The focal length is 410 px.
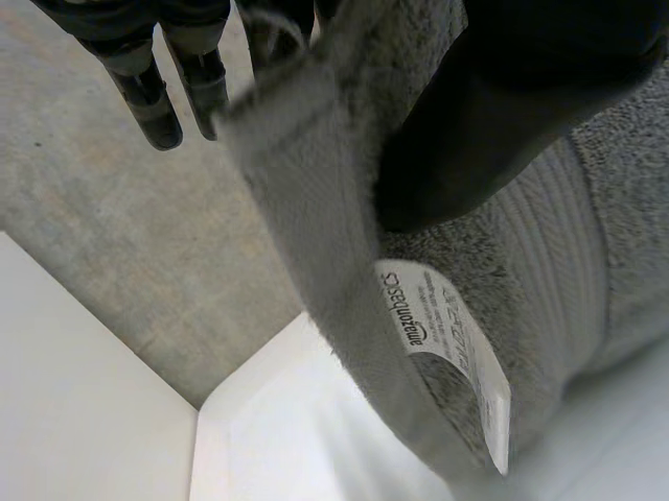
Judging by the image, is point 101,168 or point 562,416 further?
point 101,168

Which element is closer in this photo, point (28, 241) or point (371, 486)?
point (371, 486)

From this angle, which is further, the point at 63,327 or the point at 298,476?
the point at 63,327

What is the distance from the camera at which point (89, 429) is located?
17.87 inches

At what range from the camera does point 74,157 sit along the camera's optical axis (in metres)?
0.61

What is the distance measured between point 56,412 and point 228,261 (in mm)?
328

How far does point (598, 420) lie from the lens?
0.25m

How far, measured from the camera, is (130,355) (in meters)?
0.65

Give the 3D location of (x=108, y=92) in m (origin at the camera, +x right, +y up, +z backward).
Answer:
(-0.343, 0.244, -0.614)

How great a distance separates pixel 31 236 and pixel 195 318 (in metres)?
0.27

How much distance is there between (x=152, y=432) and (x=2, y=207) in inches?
15.71

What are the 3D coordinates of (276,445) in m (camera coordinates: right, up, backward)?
(-0.066, -0.214, -0.456)

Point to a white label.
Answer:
[451, 344]

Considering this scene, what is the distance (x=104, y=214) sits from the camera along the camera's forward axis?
25.07 inches

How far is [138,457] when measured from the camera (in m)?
0.48

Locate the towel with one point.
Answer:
[346,261]

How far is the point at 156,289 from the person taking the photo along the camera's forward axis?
673mm

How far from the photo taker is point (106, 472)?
426 millimetres

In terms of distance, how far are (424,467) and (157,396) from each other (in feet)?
1.55
